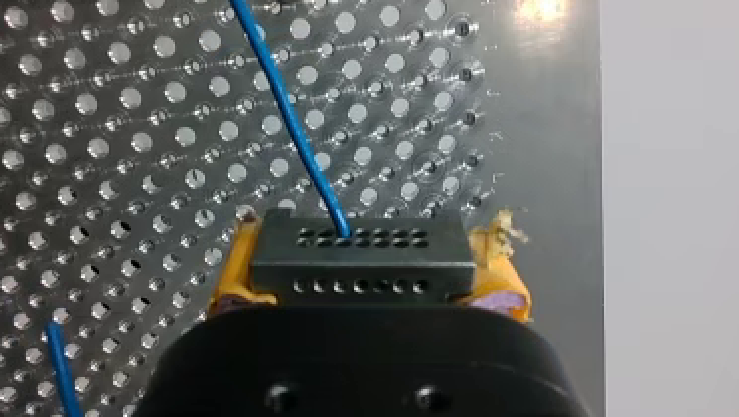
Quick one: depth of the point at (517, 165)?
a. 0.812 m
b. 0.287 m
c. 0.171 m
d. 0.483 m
b
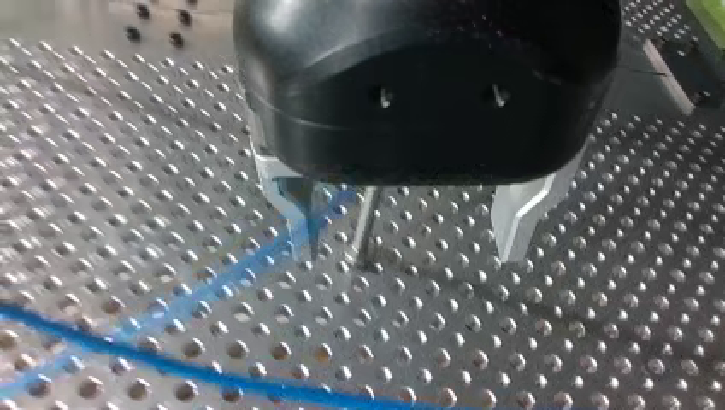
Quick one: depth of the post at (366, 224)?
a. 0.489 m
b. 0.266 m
b
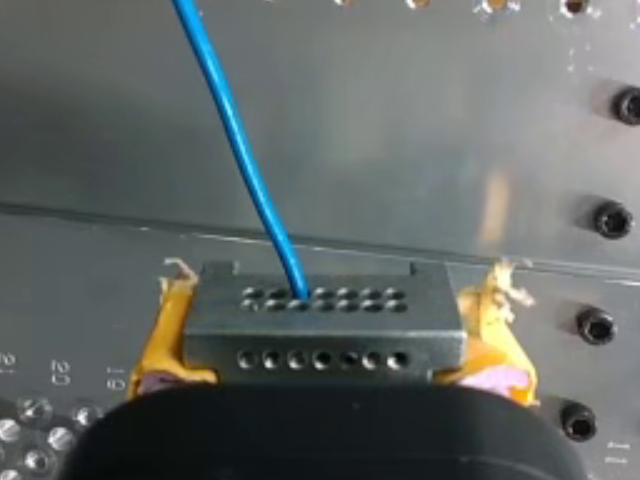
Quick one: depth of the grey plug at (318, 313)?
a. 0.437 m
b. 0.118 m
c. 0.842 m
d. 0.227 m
b
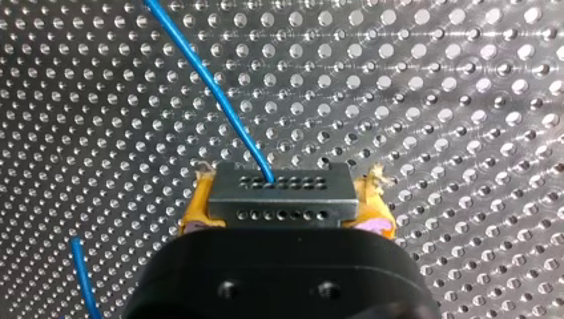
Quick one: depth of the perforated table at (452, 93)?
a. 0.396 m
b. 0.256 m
b
